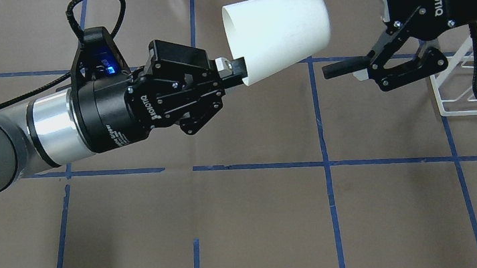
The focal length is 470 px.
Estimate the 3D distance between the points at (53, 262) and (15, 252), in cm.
7.4
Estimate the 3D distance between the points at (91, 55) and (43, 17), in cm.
63.2
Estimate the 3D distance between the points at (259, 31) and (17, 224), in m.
0.63
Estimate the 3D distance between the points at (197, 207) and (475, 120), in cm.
56.2
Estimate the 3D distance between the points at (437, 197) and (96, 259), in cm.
61.6
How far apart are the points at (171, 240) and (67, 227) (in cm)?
19.2
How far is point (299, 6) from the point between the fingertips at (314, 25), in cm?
2.9
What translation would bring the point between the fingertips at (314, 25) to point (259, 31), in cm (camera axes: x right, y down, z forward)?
-5.4, 1.3, -2.3
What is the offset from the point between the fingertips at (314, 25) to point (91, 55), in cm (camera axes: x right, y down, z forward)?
-22.0, 0.6, 7.9
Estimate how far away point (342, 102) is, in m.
0.93
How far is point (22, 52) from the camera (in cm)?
103.0
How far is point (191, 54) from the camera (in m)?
0.45
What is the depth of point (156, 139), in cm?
91.1
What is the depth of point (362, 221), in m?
0.83
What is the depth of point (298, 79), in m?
0.95
